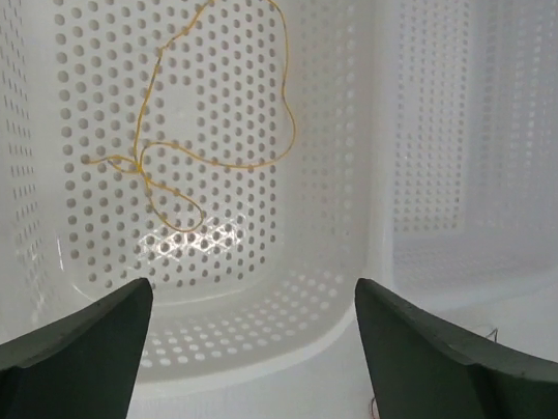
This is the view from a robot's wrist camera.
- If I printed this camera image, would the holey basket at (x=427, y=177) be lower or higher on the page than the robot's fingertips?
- Higher.
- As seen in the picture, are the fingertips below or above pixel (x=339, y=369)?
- Above.
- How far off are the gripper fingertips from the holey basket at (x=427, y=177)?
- About 35.3 centimeters.
